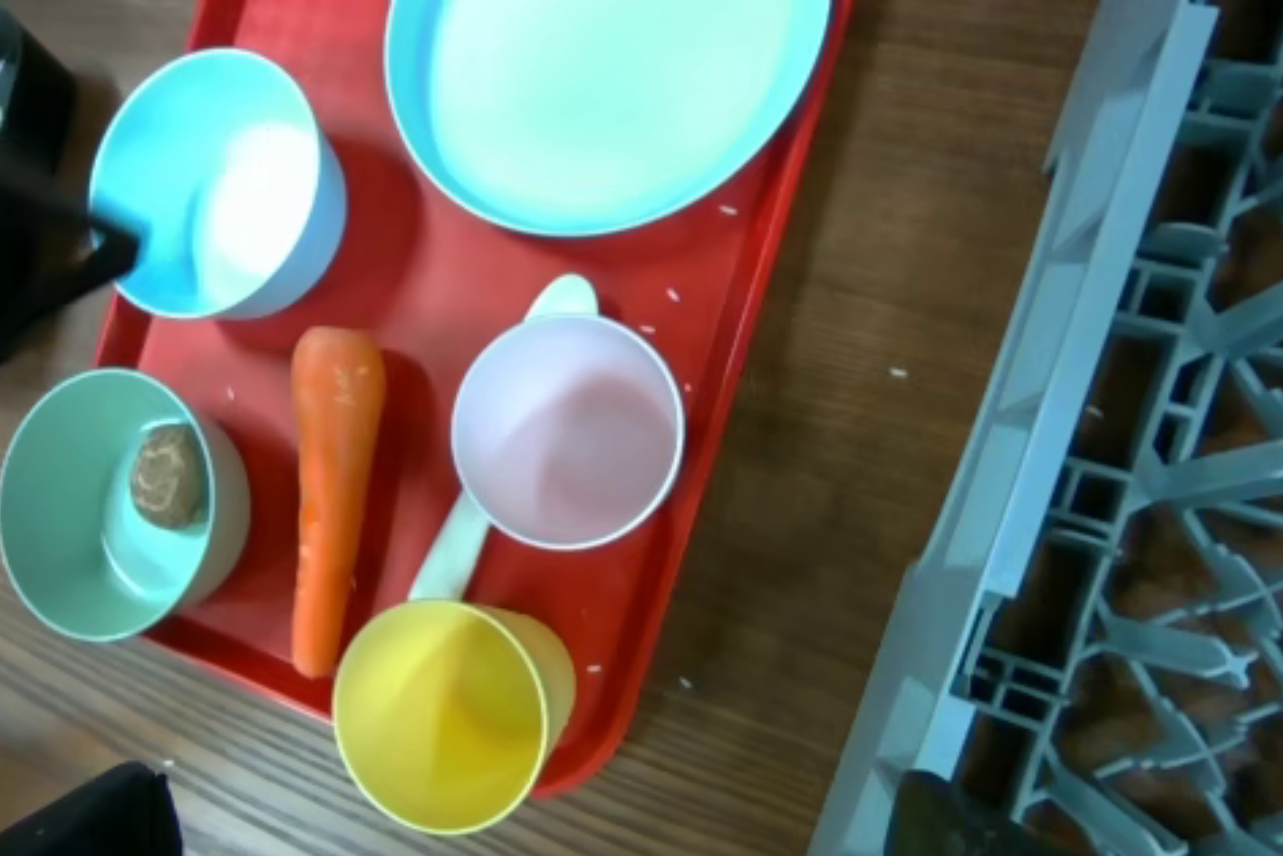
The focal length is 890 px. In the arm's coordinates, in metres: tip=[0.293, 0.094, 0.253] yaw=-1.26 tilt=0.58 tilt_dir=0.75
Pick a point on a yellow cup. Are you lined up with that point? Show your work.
Yellow cup: at (455, 675)
Spot straight below the gripper: (703, 633)
Gap right in the picture ≈ -0.097 m
Gap up in the picture ≈ -0.017 m
Picture right, in the arm's axes = (cos(yaw), sin(yaw)) = (cos(-1.26), sin(-1.26)) = (0.306, -0.952)
Picture up, in the arm's axes = (-sin(yaw), cos(yaw)) = (0.952, 0.306)
Move = gap right * picture right + gap up * picture up = -0.097 * (0.306, -0.952) + (-0.017) * (0.952, 0.306) = (-0.046, 0.087) m
New position = tip + move = (0.293, 0.094) + (-0.046, 0.087) = (0.247, 0.181) m
Length of the move = sqrt((-0.046)^2 + 0.087^2) = 0.098 m
Lined up (within 0.02 m)? 0.098 >= 0.02, so no
